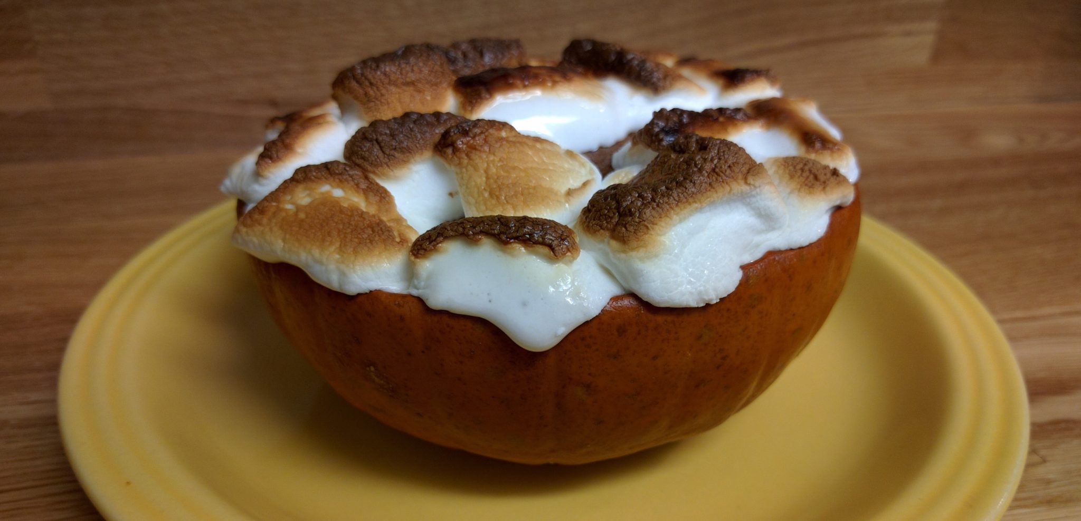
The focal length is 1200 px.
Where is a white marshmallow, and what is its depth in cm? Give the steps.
Location: (513, 288)
Edges: (414, 272), (622, 292)
Apparent size = √((622 - 414)² + (292 - 272)²) = 209 px
True size ≈ 4.7 cm
Depth = focal length · true size / apparent size = 1200 · 4.7 / 209 = 27.0 cm
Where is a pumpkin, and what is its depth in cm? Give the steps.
Location: (576, 376)
Edges: (321, 372), (814, 333)
Apparent size = √((814 - 321)² + (372 - 333)²) = 495 px
True size ≈ 12.1 cm
Depth = focal length · true size / apparent size = 1200 · 12.1 / 495 = 29.3 cm
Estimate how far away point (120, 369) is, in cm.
34.9
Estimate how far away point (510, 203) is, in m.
0.287
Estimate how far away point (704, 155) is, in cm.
28.3
